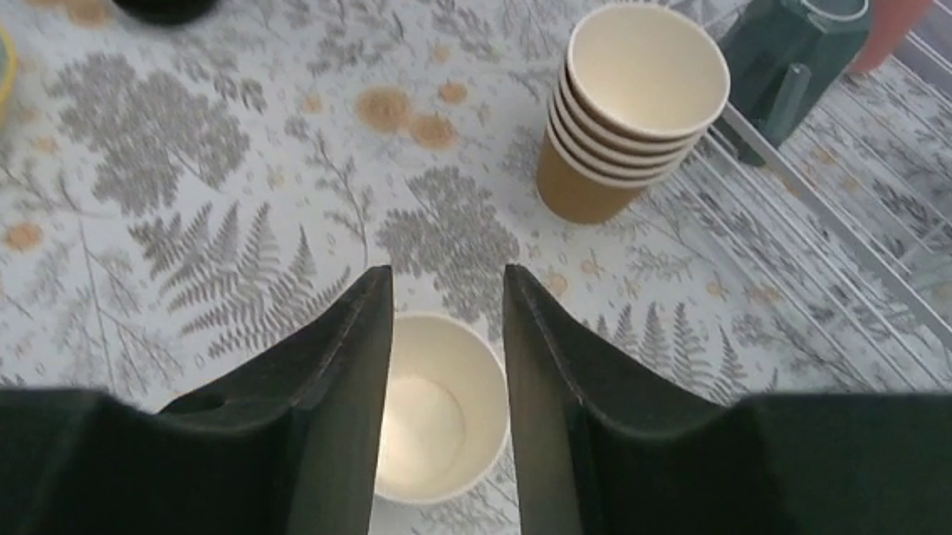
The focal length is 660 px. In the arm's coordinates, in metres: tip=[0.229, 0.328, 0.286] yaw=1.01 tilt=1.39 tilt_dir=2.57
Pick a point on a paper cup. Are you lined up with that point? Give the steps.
Paper cup: pixel (439, 415)
Going straight down, the gripper lands at: (411, 459)
Gap right in the image ≈ 0.015 m
Gap up in the image ≈ 0.025 m
Image right, in the arm's axes = (cos(yaw), sin(yaw)) = (cos(1.01), sin(1.01)) = (0.532, 0.847)
Image up, in the arm's axes = (-sin(yaw), cos(yaw)) = (-0.847, 0.532)
Move = gap right × image right + gap up × image up = 0.015 × (0.532, 0.847) + 0.025 × (-0.847, 0.532) = (-0.013, 0.026) m
Goal = tip + move = (0.229, 0.328) + (-0.013, 0.026) = (0.216, 0.354) m
Distance to move = √((-0.013)² + 0.026²) = 0.029 m
Lined up (within 0.02 m)? 0.029 ≥ 0.02, so no
